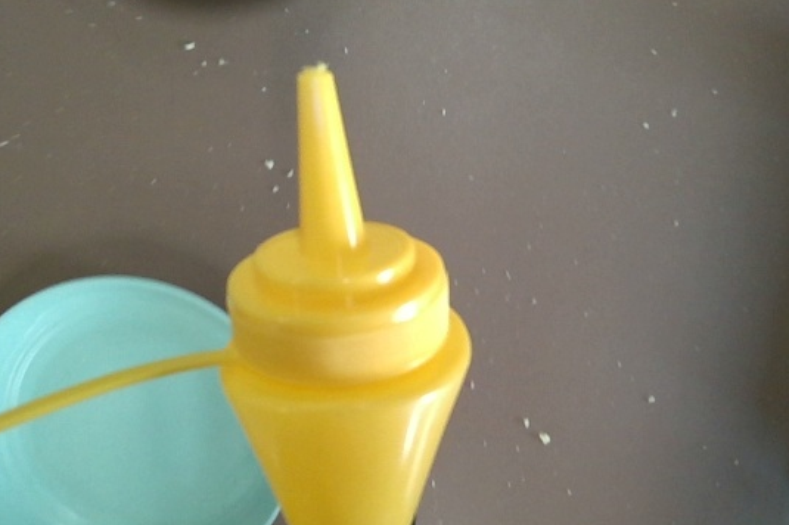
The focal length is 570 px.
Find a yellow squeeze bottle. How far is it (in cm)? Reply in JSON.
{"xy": [345, 367], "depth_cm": 8.9}
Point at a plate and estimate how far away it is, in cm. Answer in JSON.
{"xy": [136, 487], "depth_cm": 36.8}
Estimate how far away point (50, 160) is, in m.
0.33
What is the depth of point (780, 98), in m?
0.36
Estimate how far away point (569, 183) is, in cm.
35.7
